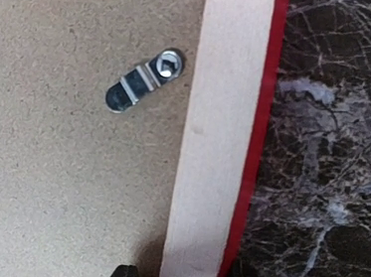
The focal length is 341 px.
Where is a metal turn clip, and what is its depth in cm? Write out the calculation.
Location: (143, 80)
Opposite edges: (106, 105), (182, 54)
Size in the image = sqrt((182 - 106)^2 + (105 - 54)^2) = 92 px
Physical size ≈ 2.7 cm
Depth = focal length * physical size / size in the image = 341 * 2.7 / 92 = 10.0 cm
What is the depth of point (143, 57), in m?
0.09
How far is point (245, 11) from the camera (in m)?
0.08
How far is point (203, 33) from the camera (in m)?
0.08
